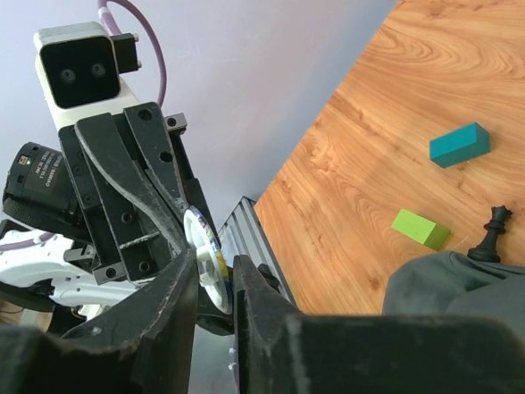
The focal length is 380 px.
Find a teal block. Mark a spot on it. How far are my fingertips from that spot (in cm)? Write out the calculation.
Where the fingertips would meet: at (214, 258), depth: about 14.9 cm
Teal block: at (461, 145), depth: about 38.8 cm
Ahead = object depth - fingertip depth = 38.8 - 14.9 = 23.9 cm
Right of the fingertips: about 24.2 cm
Down from the fingertips: about -8.6 cm
Distance = sqrt(ahead^2 + right^2 + down^2) = sqrt(23.9^2 + 24.2^2 + (-8.6)^2) = 35.1 cm
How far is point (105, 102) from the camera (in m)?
0.25
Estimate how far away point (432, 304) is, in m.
0.35
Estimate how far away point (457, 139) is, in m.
0.39
